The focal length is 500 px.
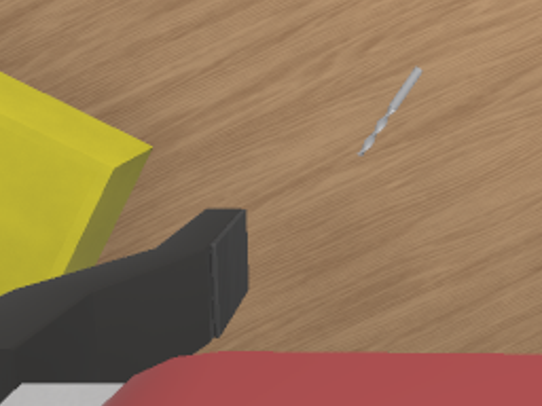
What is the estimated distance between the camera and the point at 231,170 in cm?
40.1

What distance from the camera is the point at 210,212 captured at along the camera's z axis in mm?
143

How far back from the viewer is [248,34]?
35.9 centimetres

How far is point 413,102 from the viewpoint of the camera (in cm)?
34.5

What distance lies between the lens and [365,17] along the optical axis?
33.2 cm

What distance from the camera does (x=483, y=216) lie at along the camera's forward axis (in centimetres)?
36.3
